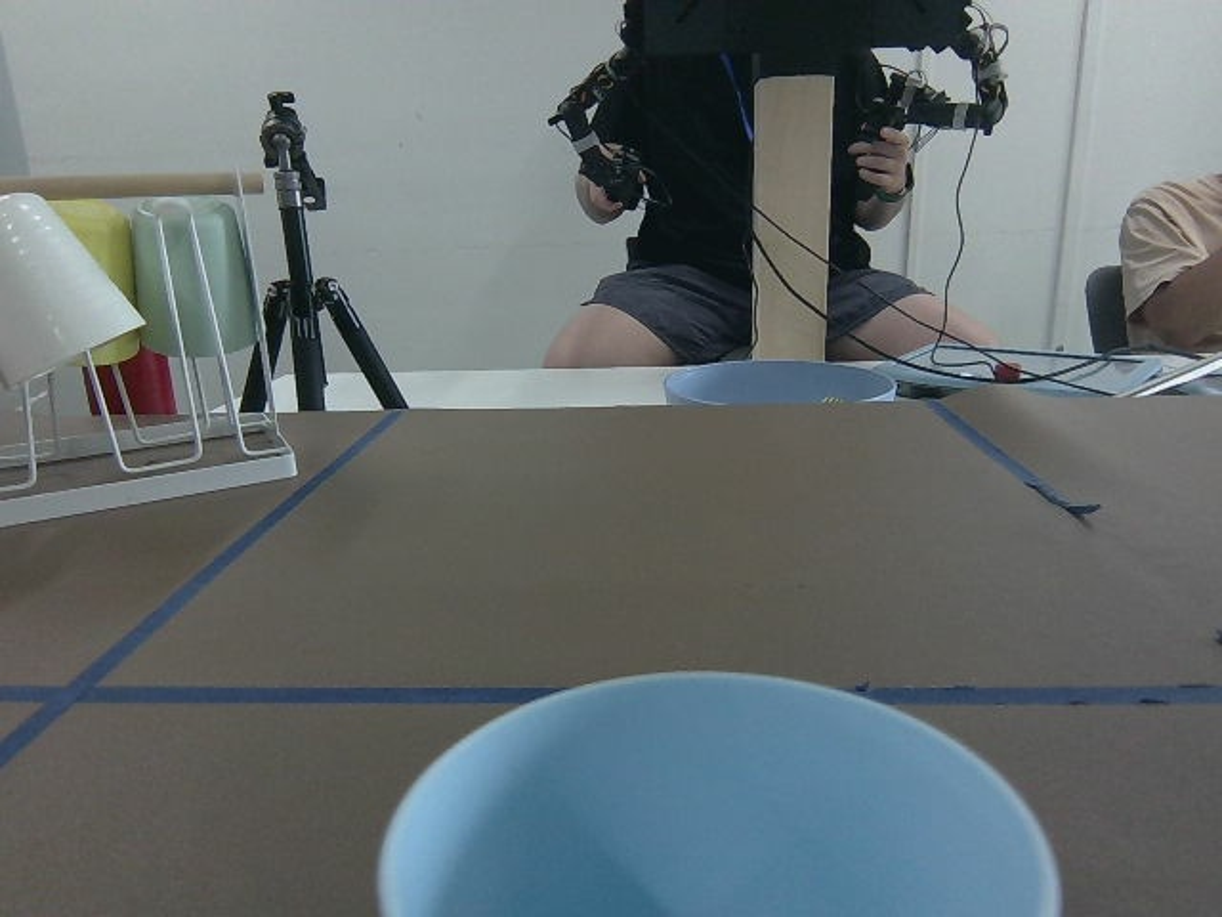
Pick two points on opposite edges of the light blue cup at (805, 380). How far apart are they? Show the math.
Physical size ≈ 19.6 cm
Endpoints: (665, 385), (890, 378)
Size in the image = √((890 - 665)² + (385 - 378)²) = 225 px
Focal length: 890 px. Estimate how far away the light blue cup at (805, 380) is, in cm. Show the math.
Distance from the camera = focal length · physical size / size in the image = 890 · 19.6 / 225 = 77.5 cm
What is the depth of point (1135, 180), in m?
2.41
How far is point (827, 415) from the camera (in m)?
0.63
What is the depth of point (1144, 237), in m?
1.66
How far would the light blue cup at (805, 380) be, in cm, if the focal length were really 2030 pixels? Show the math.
Distance from the camera = focal length · physical size / size in the image = 2030 · 19.6 / 225 = 176.8 cm
